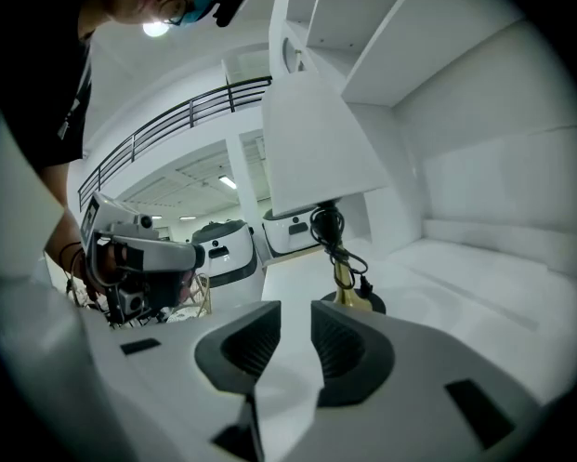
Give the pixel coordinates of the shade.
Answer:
(320, 144)

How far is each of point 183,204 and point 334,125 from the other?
5778 millimetres

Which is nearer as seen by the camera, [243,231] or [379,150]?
[379,150]

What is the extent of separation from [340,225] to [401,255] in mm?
328

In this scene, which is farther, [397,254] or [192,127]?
[192,127]

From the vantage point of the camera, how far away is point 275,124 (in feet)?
0.449

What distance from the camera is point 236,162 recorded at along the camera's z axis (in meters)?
1.894

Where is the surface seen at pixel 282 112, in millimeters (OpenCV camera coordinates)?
(-6, -133, 130)

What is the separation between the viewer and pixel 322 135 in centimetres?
11.9

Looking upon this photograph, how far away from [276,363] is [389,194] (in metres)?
0.491

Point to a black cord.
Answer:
(329, 228)

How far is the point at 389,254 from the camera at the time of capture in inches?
14.96

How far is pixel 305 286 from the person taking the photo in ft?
1.244

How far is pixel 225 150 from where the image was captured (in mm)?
2461

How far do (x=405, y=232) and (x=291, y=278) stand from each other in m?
0.410

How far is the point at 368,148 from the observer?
0.122 m

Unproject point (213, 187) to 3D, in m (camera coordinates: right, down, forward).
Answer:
(-2.246, -1.310, 3.825)

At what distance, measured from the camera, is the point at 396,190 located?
1.194ft

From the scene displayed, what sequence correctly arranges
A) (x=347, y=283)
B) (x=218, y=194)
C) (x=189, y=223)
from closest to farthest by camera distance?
(x=347, y=283), (x=218, y=194), (x=189, y=223)

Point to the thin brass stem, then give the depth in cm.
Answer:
[345, 274], 19.9 cm
